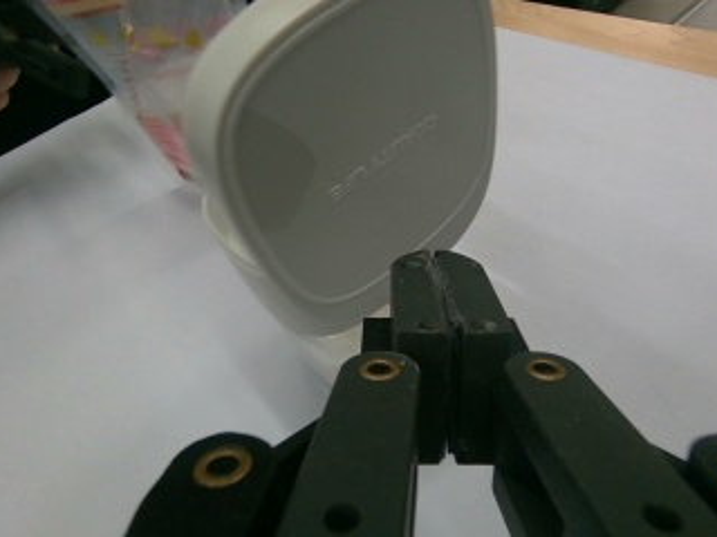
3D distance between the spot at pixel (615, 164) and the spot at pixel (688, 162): 3.9 cm
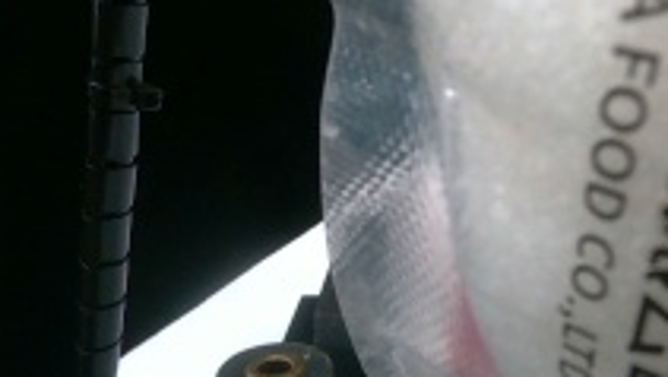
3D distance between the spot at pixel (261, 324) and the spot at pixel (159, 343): 6.6 cm
